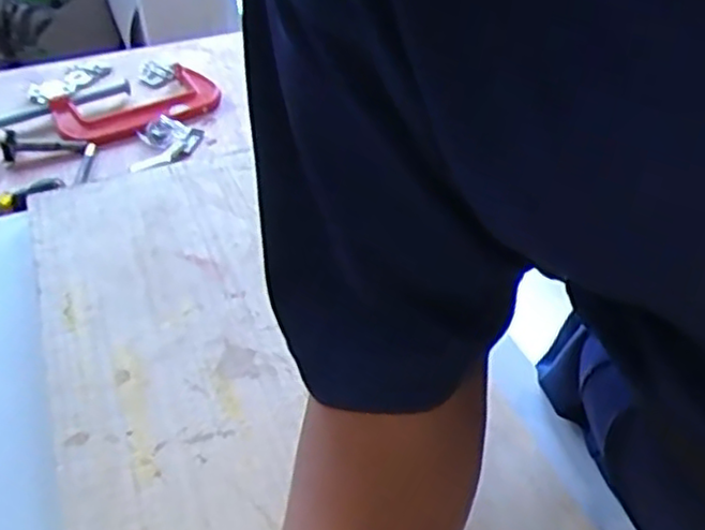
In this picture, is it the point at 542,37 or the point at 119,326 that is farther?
the point at 119,326

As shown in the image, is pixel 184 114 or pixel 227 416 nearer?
pixel 227 416

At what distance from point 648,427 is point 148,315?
0.338 meters

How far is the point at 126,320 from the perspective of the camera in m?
0.515

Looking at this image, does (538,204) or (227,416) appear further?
(227,416)

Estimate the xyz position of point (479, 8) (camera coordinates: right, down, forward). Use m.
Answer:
(0.037, -0.075, 0.215)

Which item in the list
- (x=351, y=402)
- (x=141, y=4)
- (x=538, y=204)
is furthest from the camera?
(x=141, y=4)

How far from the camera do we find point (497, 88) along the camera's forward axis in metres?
0.221

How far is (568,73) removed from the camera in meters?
0.222

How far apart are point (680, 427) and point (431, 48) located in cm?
18.6

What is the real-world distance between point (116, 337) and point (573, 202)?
35.9 cm

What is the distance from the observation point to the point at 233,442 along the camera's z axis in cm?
44.1

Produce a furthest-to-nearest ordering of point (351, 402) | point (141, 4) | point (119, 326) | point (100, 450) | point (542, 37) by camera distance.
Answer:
1. point (141, 4)
2. point (119, 326)
3. point (100, 450)
4. point (351, 402)
5. point (542, 37)

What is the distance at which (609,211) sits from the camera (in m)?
0.239

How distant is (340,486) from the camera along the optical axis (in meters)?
0.320

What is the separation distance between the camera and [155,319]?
515mm

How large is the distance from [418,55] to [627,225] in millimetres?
90

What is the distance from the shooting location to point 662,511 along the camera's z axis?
0.329m

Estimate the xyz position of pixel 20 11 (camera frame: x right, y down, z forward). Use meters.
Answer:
(-0.922, -0.705, 2.048)

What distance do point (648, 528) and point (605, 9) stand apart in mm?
245

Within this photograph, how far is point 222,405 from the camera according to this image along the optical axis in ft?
1.504

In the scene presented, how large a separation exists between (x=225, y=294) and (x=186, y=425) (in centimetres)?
11.1

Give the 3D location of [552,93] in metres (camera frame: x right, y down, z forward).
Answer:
(0.061, -0.052, 0.223)
